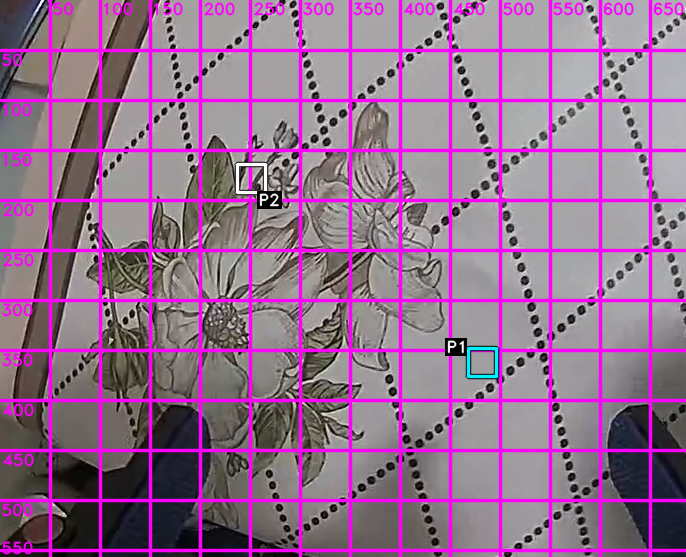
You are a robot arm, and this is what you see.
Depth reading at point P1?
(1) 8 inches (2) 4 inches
1
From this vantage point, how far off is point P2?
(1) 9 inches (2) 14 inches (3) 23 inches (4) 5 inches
1
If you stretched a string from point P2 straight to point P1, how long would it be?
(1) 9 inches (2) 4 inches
2
